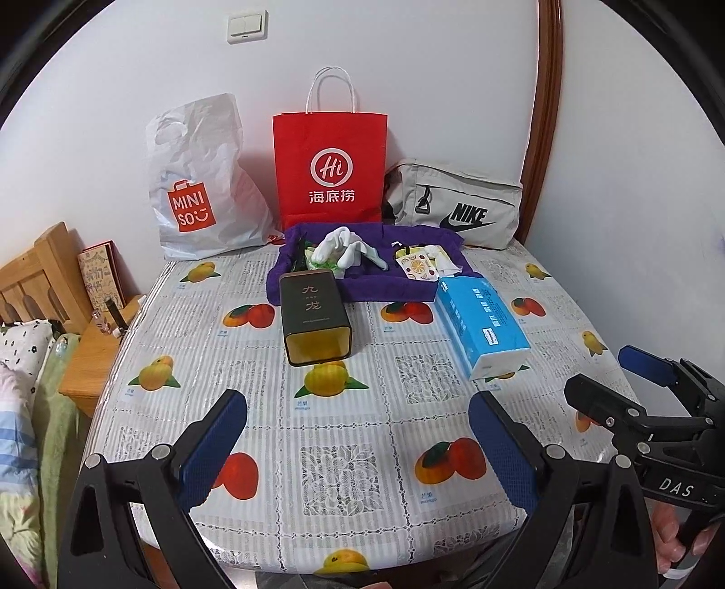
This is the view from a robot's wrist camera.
farther from camera (point x=340, y=363 vs point x=346, y=241) ... point x=346, y=241
point x=486, y=249 z-depth ... 619 millimetres
point x=393, y=515 z distance from camera ... 218 millimetres
point x=210, y=174 distance from lens ... 390 millimetres
foreground pick, point x=151, y=306 vs point x=425, y=462 ... point x=425, y=462
